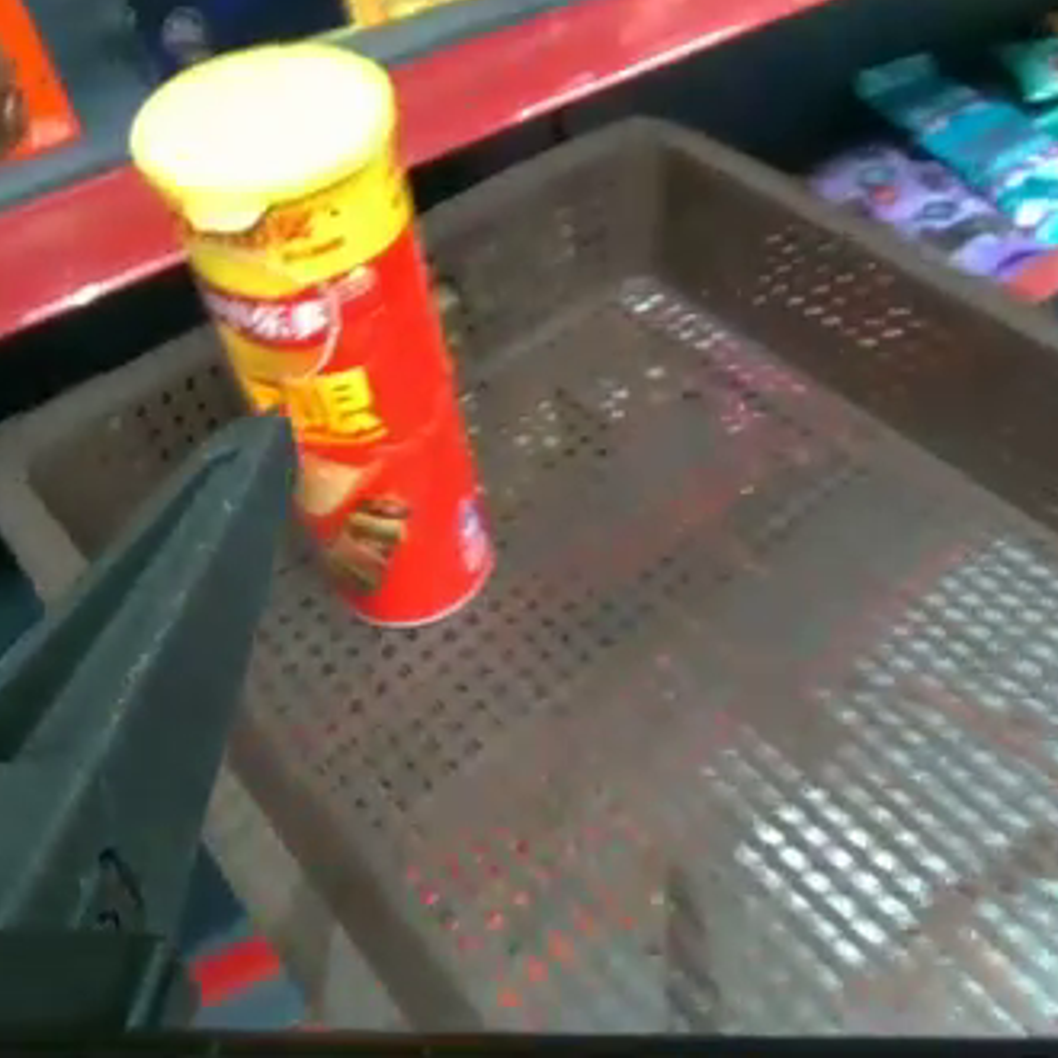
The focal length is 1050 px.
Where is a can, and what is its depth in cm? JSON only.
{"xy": [319, 322], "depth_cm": 32.1}
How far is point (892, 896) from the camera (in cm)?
37.2
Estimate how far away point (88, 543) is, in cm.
41.1
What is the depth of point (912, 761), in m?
0.405
